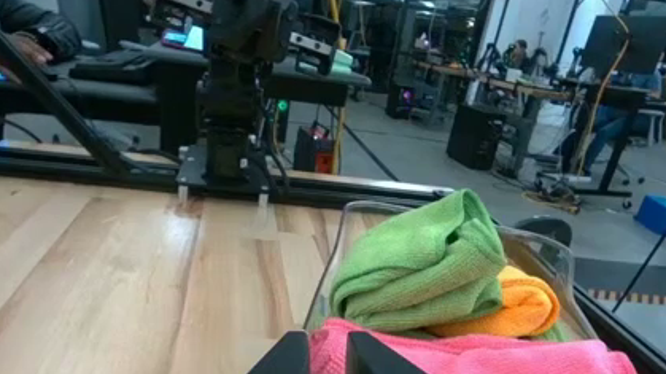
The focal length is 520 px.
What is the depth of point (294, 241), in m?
0.598
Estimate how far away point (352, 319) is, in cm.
30.3
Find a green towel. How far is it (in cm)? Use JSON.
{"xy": [422, 266], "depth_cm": 29.3}
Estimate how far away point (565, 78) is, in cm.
382.0
